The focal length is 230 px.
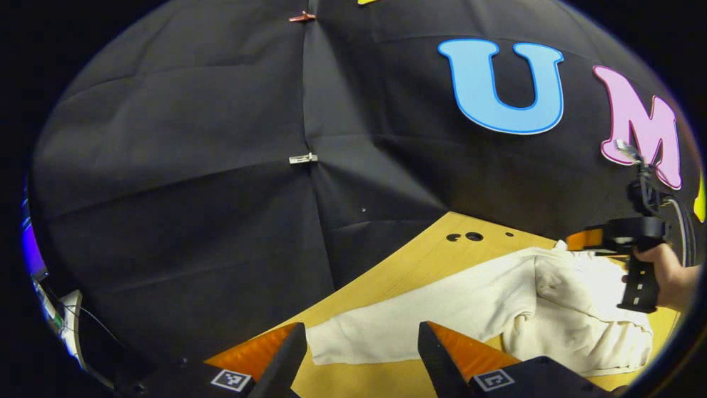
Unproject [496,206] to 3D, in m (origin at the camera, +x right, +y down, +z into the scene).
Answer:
(0.440, 0.015, 0.608)

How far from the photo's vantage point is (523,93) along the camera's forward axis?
38.5 centimetres

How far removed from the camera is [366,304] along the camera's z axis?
383 mm

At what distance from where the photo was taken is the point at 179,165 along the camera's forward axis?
49.1 cm

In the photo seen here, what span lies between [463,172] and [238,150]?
66.7cm

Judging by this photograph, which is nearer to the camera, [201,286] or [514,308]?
[514,308]

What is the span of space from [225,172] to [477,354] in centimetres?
68.8

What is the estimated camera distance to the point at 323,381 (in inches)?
8.76

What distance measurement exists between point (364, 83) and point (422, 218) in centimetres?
57.5

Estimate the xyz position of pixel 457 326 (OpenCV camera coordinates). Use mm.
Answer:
(174, 237, 294)

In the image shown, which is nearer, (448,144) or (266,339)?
(266,339)

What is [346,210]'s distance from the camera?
2.578 feet

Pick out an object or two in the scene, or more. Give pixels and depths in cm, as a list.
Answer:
- long sleeve (407,316): 33.9 cm

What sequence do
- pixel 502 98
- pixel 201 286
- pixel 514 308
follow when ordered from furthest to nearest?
pixel 201 286
pixel 502 98
pixel 514 308

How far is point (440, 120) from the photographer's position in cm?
58.9

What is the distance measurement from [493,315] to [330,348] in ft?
0.95

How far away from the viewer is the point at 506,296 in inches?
13.14

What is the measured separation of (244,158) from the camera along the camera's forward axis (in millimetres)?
612
